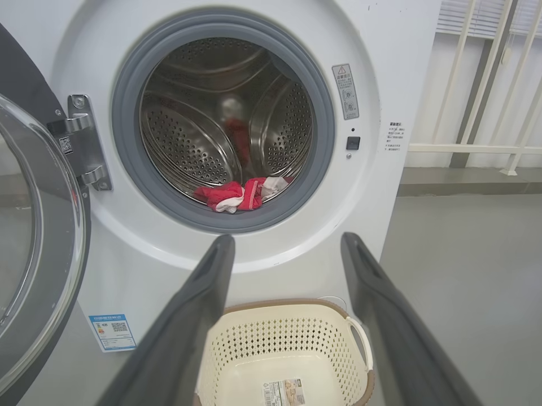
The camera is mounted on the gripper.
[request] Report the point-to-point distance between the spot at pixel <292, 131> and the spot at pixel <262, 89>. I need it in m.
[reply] about 0.132 m
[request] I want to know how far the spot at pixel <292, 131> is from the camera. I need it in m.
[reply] about 0.724 m
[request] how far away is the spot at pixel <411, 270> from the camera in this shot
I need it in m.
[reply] about 0.833 m
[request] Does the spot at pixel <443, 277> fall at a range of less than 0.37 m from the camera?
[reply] no
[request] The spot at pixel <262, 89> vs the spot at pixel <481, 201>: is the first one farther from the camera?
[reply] no
